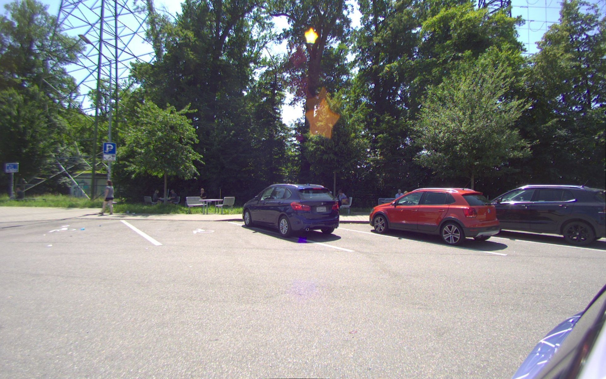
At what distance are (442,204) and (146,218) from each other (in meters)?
12.0

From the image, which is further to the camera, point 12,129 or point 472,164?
point 12,129

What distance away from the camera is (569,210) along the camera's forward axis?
8.56m

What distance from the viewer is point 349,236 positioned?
9549 mm

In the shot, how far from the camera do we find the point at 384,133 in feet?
85.3

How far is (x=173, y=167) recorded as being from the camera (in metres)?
17.6

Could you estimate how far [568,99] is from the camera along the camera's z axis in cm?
2161

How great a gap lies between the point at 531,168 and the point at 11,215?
2832 cm

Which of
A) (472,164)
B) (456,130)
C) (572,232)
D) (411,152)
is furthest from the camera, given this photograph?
(411,152)

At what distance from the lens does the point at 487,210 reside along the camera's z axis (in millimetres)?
8141

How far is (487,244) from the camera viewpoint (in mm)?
8168

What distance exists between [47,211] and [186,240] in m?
13.1

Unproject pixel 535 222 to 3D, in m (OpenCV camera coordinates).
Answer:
(6.92, 1.02, 9.16)

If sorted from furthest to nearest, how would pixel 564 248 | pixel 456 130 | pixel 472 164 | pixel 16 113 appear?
pixel 16 113 → pixel 472 164 → pixel 456 130 → pixel 564 248

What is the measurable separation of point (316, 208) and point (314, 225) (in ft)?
1.58

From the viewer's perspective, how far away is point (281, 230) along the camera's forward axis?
9482mm

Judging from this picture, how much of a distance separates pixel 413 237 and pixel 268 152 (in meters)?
19.8

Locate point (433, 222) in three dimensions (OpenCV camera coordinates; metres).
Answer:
(3.75, 0.99, 8.74)

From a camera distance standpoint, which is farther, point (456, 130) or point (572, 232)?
point (456, 130)

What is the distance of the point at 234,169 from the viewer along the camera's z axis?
1151 inches

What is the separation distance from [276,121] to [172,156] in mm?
10658

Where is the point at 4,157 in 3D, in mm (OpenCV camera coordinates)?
(-24744, -2268, 26362)

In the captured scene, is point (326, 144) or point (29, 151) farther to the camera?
point (29, 151)
